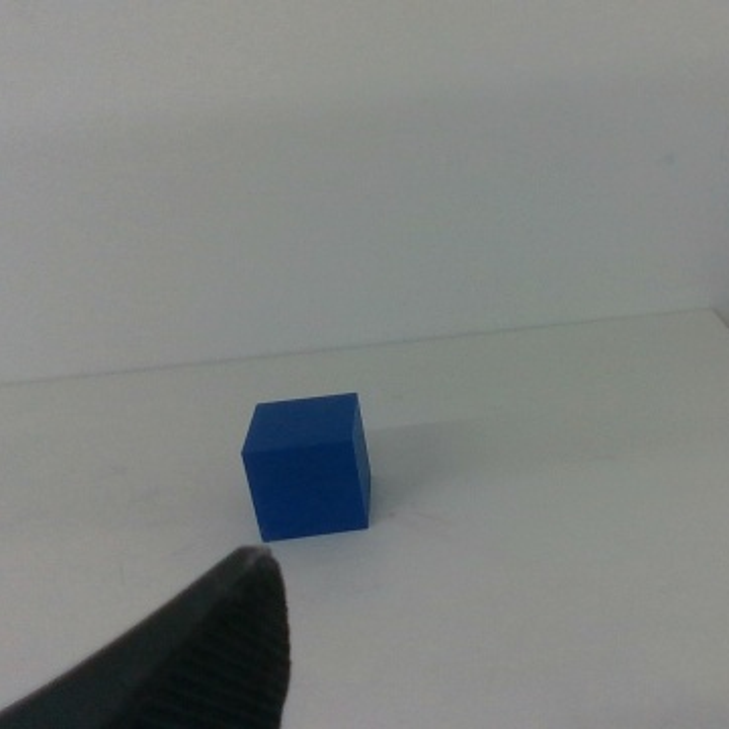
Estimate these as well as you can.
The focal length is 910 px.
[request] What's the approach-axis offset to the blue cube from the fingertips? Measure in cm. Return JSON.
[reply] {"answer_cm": 28.8}
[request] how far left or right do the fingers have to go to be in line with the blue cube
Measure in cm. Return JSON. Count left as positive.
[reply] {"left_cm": 10.5}
